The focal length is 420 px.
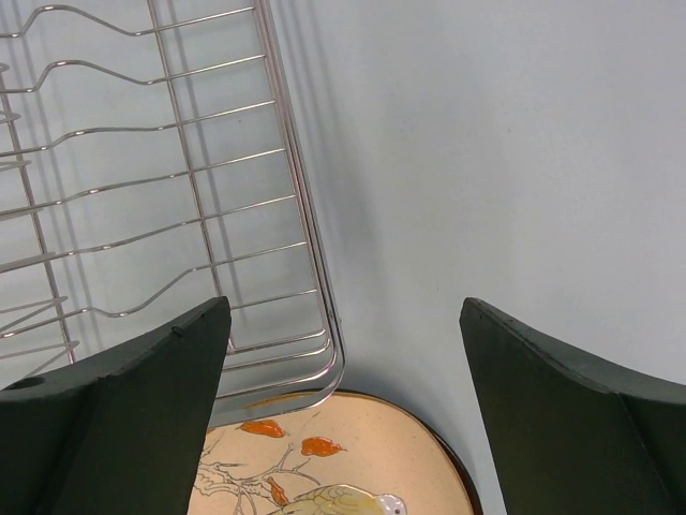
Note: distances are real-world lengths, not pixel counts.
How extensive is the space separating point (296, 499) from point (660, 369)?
25.8cm

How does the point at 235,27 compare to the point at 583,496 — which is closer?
the point at 583,496

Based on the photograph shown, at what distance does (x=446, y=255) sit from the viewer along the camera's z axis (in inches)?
11.00

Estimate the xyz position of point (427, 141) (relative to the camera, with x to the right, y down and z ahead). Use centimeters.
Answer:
(5.2, -7.9, 27.5)

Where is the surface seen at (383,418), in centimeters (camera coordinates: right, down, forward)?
(2.2, 9.8, 25.8)

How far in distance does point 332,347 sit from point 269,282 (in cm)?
6.2

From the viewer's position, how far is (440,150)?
27.5 centimetres

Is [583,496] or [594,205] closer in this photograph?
[583,496]

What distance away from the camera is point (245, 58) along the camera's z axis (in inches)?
10.92

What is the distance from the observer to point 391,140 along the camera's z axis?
27.7 centimetres

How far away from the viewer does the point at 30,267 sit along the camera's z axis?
295 millimetres

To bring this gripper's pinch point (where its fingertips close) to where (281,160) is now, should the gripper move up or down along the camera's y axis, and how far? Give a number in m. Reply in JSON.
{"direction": "up", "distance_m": 0.084}

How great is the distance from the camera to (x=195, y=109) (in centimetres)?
28.2

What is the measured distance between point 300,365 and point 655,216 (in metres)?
0.255

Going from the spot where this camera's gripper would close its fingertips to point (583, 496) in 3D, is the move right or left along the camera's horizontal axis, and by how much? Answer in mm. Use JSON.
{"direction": "right", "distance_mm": 44}

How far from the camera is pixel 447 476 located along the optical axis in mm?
255

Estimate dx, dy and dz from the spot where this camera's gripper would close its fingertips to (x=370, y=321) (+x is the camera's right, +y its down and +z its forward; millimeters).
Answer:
(16, 24, 135)

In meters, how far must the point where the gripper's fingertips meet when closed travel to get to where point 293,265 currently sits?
0.141

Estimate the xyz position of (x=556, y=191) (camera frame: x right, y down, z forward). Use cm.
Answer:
(13.7, -4.5, 27.3)

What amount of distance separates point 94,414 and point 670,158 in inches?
13.12

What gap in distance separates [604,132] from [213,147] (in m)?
0.257

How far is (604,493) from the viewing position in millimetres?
70

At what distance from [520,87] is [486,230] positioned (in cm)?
9.5

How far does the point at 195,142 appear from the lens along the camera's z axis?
283mm
